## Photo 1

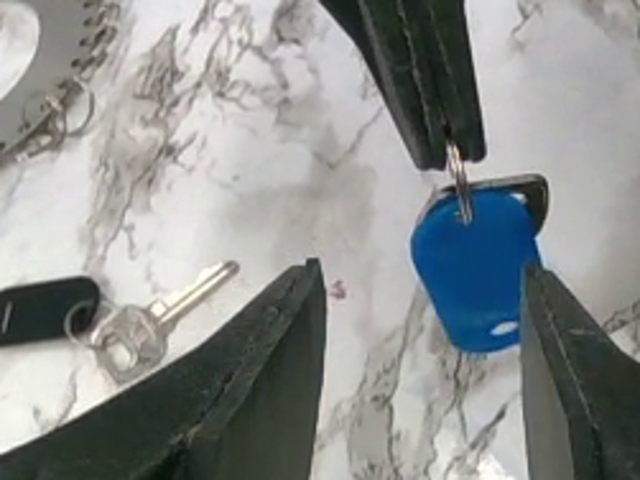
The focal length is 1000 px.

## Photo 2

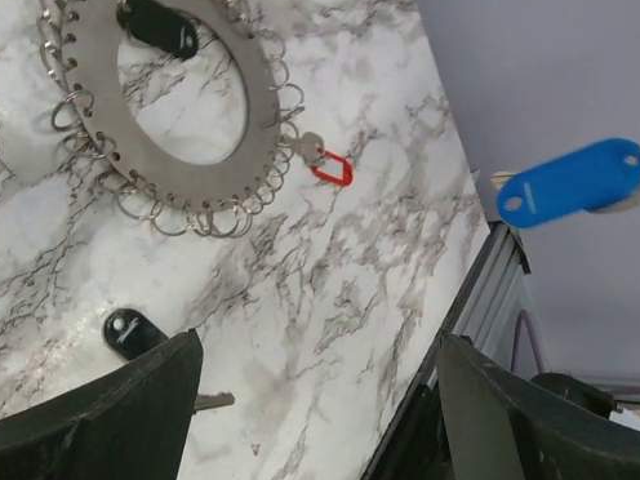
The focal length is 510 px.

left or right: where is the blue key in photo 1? right
